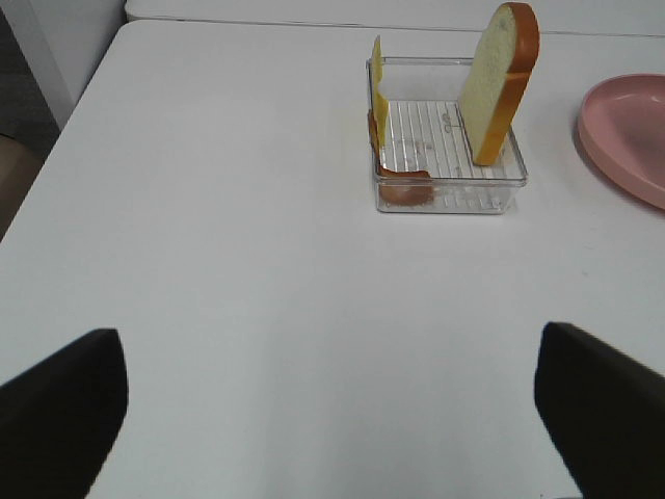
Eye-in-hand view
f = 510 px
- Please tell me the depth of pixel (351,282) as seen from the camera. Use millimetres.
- 429 millimetres
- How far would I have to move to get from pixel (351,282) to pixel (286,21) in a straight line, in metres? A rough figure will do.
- 0.43 metres
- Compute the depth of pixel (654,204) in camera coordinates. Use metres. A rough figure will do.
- 0.48 metres
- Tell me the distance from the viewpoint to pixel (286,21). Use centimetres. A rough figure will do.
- 70 centimetres
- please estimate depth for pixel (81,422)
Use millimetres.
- 101 millimetres
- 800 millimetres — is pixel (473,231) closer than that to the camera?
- Yes
